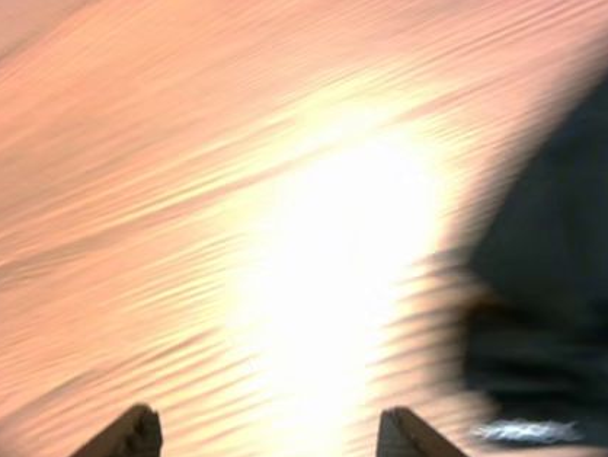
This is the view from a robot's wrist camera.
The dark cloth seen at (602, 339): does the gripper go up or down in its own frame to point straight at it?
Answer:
down
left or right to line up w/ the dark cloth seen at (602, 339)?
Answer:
right
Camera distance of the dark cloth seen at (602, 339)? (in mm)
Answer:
250
